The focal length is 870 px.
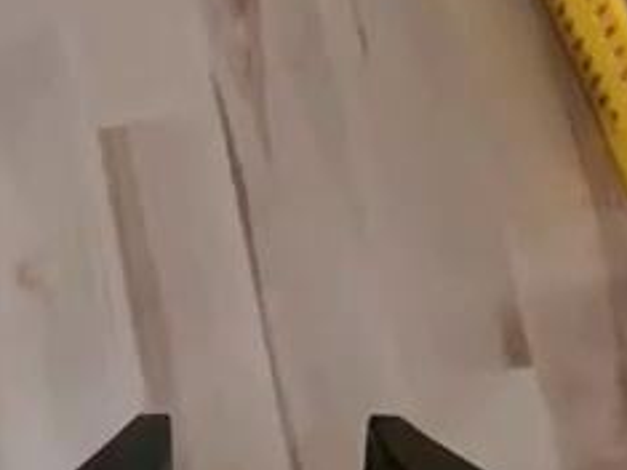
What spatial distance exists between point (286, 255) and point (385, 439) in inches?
8.18

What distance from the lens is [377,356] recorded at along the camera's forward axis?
298 millimetres

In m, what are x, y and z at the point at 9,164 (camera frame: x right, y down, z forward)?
(-0.108, -0.025, 0.300)

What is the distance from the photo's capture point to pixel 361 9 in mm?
326

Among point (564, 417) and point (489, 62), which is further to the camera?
point (489, 62)

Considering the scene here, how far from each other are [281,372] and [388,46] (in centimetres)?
12.3

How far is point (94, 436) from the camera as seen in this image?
0.282 meters

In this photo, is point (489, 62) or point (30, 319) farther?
point (489, 62)

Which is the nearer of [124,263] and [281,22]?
[124,263]

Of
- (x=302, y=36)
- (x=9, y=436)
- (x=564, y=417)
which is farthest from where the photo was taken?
(x=302, y=36)

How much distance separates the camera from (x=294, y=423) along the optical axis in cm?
28.9

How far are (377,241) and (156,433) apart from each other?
0.217 metres

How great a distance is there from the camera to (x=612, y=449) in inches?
11.74

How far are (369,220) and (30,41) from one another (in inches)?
5.44

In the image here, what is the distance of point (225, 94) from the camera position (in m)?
0.314

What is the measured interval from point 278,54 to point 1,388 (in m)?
0.153

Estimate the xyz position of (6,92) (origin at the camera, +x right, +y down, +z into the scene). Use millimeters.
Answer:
(-111, -51, 307)

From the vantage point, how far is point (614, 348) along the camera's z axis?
30.6cm

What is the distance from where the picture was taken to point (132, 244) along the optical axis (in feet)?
0.978

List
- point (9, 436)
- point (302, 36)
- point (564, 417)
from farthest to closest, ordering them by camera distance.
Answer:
point (302, 36)
point (564, 417)
point (9, 436)

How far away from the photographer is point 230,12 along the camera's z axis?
322 mm

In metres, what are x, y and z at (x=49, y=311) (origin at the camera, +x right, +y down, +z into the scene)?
(-0.091, 0.026, 0.290)

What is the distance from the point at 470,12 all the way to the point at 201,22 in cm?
9.7
